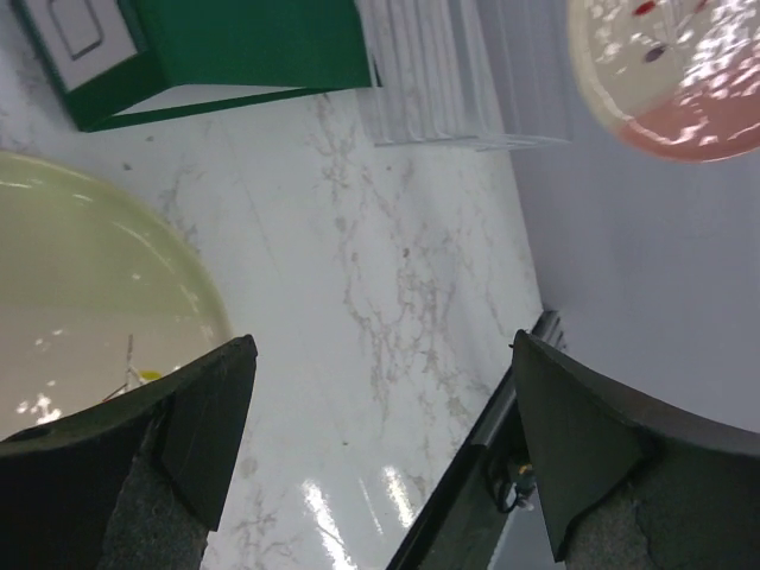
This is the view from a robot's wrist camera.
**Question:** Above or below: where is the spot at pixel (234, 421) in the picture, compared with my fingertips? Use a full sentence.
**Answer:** In the picture, the spot at pixel (234, 421) is below the fingertips.

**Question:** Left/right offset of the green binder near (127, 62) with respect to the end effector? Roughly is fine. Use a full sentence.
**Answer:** Relative to the jaws, the side-to-side position of the green binder is 10 centimeters left.

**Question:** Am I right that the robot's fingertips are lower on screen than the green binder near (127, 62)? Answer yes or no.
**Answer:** Yes.

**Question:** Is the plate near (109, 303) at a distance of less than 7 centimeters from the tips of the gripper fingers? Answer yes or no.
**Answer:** no

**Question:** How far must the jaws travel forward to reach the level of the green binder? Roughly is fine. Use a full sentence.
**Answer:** The forward offset of the green binder from the gripper's fingertips along the tool axis is 11 centimeters.

